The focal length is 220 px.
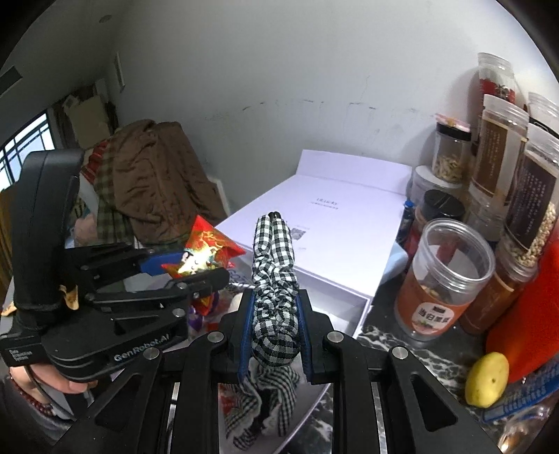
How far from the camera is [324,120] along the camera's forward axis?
0.376 metres

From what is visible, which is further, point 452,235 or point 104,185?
point 104,185

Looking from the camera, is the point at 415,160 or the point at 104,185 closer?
the point at 415,160

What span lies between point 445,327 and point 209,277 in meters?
0.234

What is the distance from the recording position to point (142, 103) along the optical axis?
971mm

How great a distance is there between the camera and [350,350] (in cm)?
6.9

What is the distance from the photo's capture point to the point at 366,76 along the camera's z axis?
10.36 inches

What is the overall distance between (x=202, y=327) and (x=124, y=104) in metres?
2.155

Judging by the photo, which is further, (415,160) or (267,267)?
(415,160)

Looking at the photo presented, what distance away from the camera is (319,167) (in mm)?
397

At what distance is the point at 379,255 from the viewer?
0.213m

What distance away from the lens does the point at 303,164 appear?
0.418 m

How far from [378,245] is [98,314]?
25.6 centimetres

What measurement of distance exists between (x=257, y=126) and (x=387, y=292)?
0.489m

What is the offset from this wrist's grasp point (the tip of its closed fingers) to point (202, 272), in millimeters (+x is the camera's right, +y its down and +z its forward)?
(-56, -11, 21)

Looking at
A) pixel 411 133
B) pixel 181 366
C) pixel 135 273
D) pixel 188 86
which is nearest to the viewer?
pixel 181 366

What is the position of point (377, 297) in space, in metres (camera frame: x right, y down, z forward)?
(0.127, 0.074, 0.241)

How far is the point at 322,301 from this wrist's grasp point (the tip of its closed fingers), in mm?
109

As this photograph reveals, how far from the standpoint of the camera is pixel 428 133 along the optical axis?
0.821 ft

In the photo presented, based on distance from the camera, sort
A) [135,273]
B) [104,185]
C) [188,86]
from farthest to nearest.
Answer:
1. [188,86]
2. [104,185]
3. [135,273]

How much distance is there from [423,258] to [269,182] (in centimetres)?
50.6

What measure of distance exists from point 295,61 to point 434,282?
0.446 meters

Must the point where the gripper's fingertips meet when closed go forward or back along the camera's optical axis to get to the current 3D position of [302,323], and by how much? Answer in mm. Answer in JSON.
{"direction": "back", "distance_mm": 40}

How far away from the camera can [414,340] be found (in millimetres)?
185

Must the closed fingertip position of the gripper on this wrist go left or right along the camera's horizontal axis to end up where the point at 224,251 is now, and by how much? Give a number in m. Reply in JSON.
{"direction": "left", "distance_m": 0.043}

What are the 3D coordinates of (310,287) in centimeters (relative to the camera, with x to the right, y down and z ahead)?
(3.6, 5.1, 22.0)

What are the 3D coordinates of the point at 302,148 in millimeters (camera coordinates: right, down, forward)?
(59, -206, 458)
